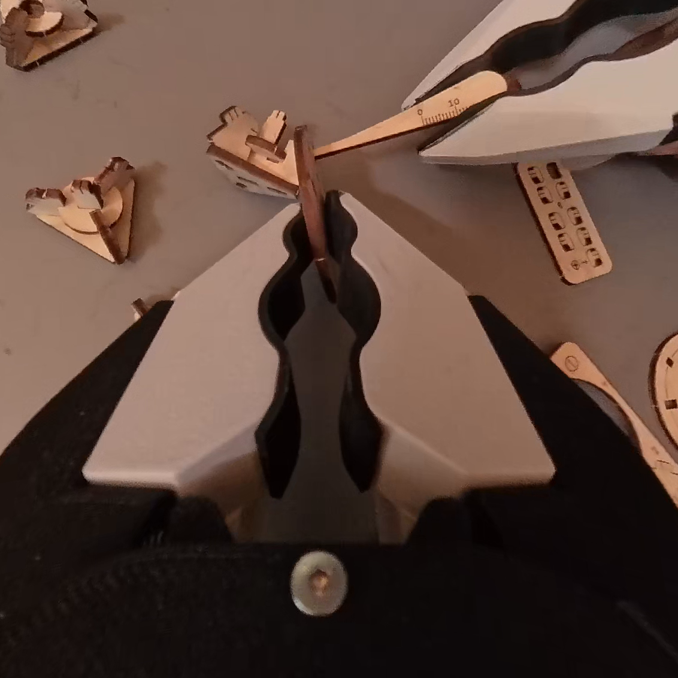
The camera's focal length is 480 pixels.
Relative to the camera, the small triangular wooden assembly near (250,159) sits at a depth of 13.3cm.
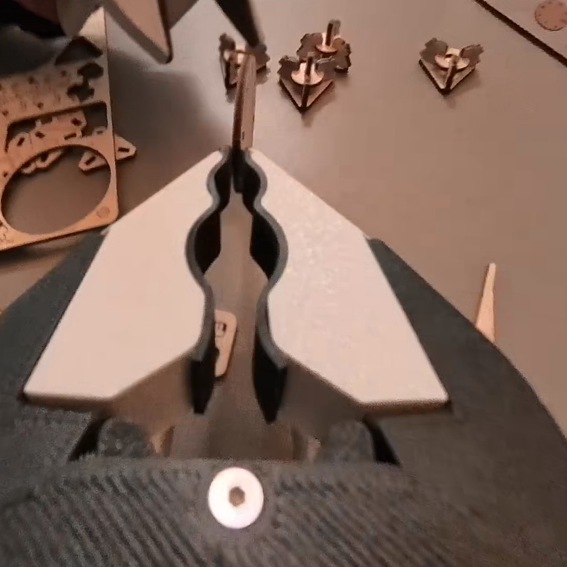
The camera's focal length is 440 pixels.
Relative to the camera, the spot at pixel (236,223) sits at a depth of 20.2cm.
